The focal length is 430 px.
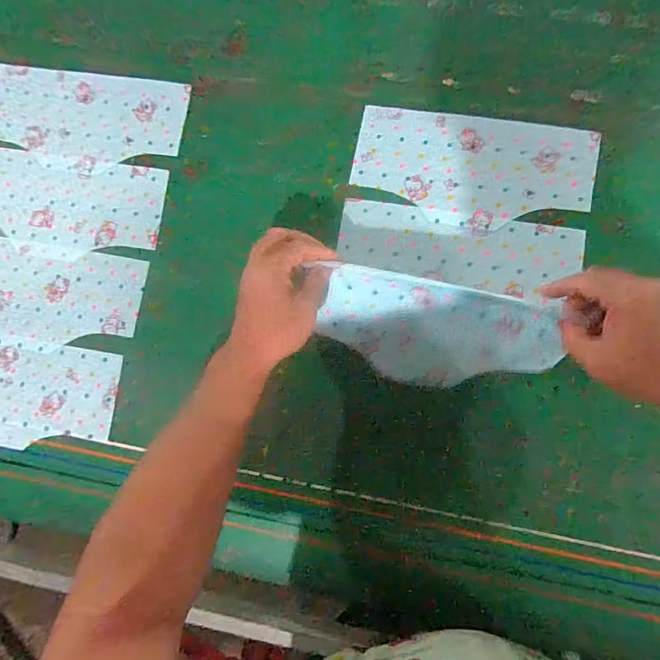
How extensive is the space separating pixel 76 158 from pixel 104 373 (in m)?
0.289

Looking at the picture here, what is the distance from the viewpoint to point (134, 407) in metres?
0.554

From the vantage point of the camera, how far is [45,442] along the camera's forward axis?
56.5 centimetres

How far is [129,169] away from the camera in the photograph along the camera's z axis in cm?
58.1

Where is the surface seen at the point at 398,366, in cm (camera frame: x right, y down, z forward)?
(8.2, 4.3, 49.2)

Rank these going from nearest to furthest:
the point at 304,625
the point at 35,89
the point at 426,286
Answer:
the point at 426,286 → the point at 304,625 → the point at 35,89

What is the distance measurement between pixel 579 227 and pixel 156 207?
0.522m

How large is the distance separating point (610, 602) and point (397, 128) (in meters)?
0.591

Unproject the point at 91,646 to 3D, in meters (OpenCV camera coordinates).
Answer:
(-0.154, 0.208, 0.291)

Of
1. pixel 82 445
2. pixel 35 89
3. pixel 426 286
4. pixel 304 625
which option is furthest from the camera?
pixel 35 89

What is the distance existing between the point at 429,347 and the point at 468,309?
64mm

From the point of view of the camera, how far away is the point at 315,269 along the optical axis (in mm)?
440

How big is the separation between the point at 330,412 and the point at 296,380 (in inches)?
2.26

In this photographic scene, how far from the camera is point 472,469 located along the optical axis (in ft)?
1.587

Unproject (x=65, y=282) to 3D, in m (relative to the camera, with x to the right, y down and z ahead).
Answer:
(-0.339, -0.062, 0.584)

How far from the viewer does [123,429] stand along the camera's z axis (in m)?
0.550

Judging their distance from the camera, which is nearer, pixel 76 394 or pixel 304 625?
pixel 304 625

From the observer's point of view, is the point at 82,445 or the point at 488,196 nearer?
the point at 488,196

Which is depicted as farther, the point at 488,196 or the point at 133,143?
the point at 133,143

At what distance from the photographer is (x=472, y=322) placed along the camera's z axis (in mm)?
440

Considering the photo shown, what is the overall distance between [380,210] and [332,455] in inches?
11.96

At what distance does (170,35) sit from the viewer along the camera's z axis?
1.953 feet

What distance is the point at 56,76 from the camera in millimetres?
611
